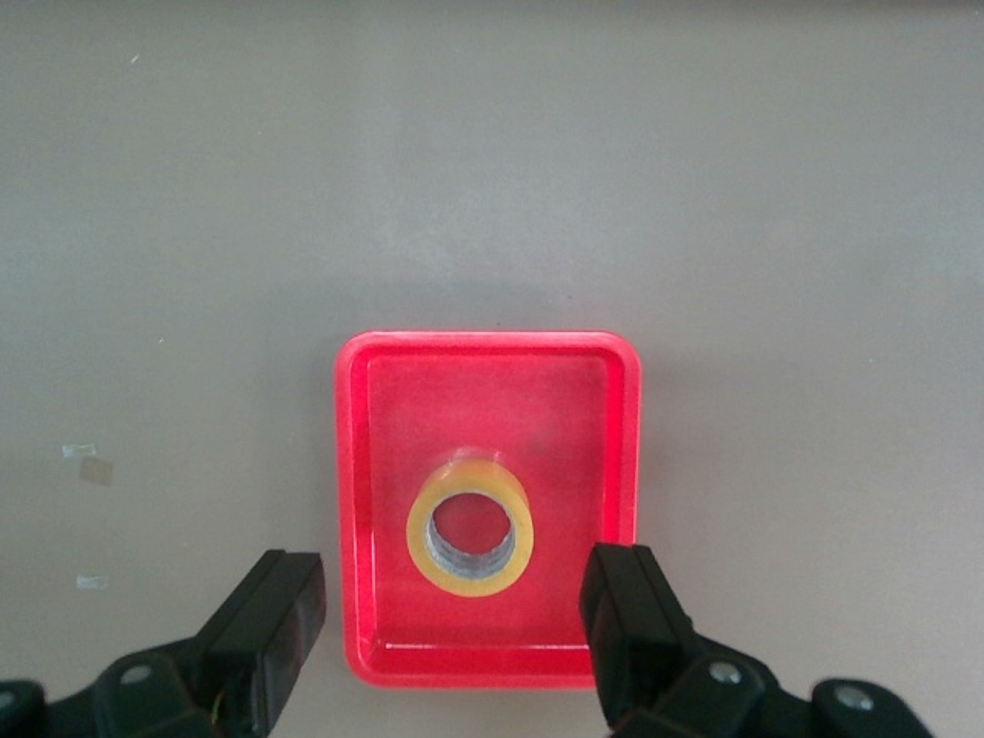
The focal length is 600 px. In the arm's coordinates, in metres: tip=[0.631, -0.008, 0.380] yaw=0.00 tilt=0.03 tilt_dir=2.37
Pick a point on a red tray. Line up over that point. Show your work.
Red tray: pixel (541, 406)
Where the gripper would land: (488, 396)
Offset right in the picture: about 0.048 m
Offset up in the picture: about -0.009 m
Picture right, in the arm's axes = (cos(yaw), sin(yaw)) = (cos(0.00), sin(0.00)) = (1.000, 0.000)
Picture up, in the arm's axes = (-sin(yaw), cos(yaw)) = (0.000, 1.000)
Move = offset right * picture right + offset up * picture up = 0.048 * (1.000, 0.000) + (-0.009) * (0.000, 1.000) = (0.048, -0.009) m
Target = tip + move = (0.631, -0.008) + (0.048, -0.009) = (0.679, -0.017) m
Length of the move = sqrt(0.048^2 + (-0.009)^2) = 0.049 m
Already lined up (within 0.02 m)? 0.049 >= 0.02, so no
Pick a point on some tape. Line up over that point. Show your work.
Tape: pixel (469, 575)
Where the gripper would land: (488, 396)
Offset right in the picture: about -0.018 m
Offset up in the picture: about -0.155 m
Picture right, in the arm's axes = (cos(yaw), sin(yaw)) = (cos(0.00), sin(0.00)) = (1.000, 0.000)
Picture up, in the arm's axes = (-sin(yaw), cos(yaw)) = (0.000, 1.000)
Move = offset right * picture right + offset up * picture up = -0.018 * (1.000, 0.000) + (-0.155) * (0.000, 1.000) = (-0.018, -0.155) m
Target = tip + move = (0.631, -0.008) + (-0.018, -0.155) = (0.613, -0.163) m
Length of the move = sqrt((-0.018)^2 + (-0.155)^2) = 0.156 m
Already lined up (within 0.02 m)? 0.156 >= 0.02, so no
